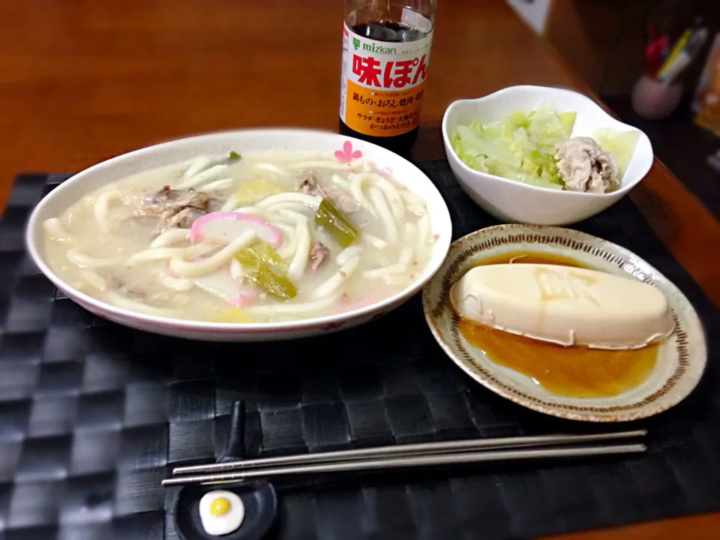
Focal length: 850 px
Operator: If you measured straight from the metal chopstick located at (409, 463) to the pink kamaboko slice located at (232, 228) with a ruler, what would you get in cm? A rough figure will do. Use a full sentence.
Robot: A straight line from the metal chopstick located at (409, 463) to the pink kamaboko slice located at (232, 228) would be 17 cm long.
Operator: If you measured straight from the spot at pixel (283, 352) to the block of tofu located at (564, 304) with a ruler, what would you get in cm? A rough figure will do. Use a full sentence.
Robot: A straight line from the spot at pixel (283, 352) to the block of tofu located at (564, 304) would be 15 cm long.
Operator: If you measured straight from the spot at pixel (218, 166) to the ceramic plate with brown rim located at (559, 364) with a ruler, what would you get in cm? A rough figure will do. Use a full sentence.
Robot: A straight line from the spot at pixel (218, 166) to the ceramic plate with brown rim located at (559, 364) would be 23 cm long.
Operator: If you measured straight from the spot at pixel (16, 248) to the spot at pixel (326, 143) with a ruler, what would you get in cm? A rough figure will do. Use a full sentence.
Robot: A straight line from the spot at pixel (16, 248) to the spot at pixel (326, 143) would be 20 cm long.
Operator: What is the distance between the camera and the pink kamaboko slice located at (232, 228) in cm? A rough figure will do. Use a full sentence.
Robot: From where the picture was taken, the pink kamaboko slice located at (232, 228) is about 48 cm away.
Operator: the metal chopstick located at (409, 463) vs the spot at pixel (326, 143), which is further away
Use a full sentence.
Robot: When the metal chopstick located at (409, 463) and the spot at pixel (326, 143) are compared by camera distance, the farther is the spot at pixel (326, 143).
